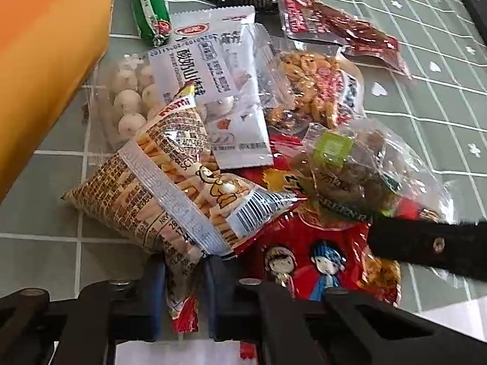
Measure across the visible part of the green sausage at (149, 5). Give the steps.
True span ~ 2.3 cm
Edges: (132, 10), (165, 1)
Apparent span = sqrt((165 - 132)**2 + (10 - 1)**2) = 34 px
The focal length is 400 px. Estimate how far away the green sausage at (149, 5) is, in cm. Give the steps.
Distance from the camera = focal length * true span / apparent span = 400 * 2.3 / 34 = 27.1 cm
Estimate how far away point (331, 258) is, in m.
0.175
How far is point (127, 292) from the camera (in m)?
0.101
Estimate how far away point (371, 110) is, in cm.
27.5
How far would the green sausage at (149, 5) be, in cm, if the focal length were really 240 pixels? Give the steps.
Distance from the camera = focal length * true span / apparent span = 240 * 2.3 / 34 = 16.2 cm
